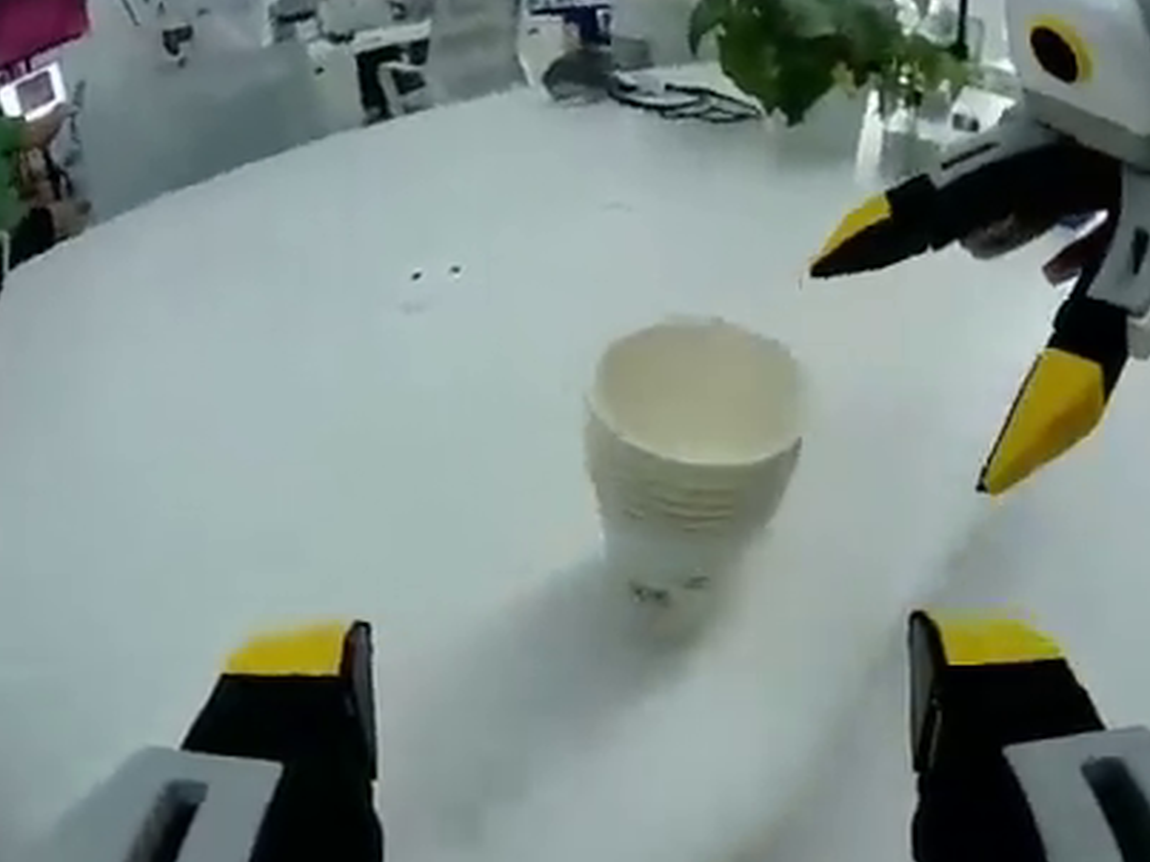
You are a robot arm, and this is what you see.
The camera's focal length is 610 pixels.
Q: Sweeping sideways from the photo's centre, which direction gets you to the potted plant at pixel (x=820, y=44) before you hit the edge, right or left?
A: right
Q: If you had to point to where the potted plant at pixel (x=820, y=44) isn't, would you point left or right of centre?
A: left
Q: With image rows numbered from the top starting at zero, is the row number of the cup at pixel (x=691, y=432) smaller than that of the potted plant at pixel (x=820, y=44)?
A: no
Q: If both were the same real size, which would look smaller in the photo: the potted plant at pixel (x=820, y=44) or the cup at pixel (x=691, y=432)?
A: the potted plant
